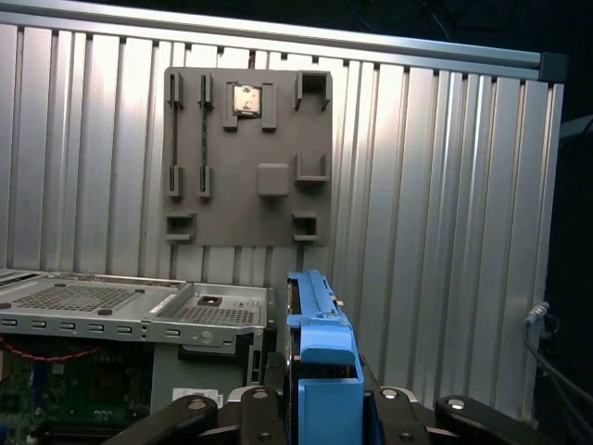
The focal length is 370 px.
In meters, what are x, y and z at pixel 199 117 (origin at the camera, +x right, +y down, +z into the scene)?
(-0.118, -0.134, 0.444)

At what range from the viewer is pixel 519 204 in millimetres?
481

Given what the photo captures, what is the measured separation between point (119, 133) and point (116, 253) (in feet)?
0.48

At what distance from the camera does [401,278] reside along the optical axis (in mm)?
474

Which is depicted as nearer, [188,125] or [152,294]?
[152,294]

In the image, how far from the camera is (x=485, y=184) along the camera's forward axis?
47.9 centimetres

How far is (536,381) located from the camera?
49.3 cm

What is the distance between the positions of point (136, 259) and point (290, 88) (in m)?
0.28

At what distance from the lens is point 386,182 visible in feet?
1.54

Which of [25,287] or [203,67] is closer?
[25,287]

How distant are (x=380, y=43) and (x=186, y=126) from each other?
26.6 centimetres

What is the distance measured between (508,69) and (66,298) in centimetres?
57.5

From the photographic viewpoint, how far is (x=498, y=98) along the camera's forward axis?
0.48m

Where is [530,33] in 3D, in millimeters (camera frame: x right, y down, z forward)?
(841, -697, 1304)

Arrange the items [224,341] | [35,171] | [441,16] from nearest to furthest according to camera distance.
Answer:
[224,341]
[35,171]
[441,16]

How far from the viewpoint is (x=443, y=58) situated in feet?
1.55

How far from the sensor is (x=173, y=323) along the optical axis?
290 millimetres

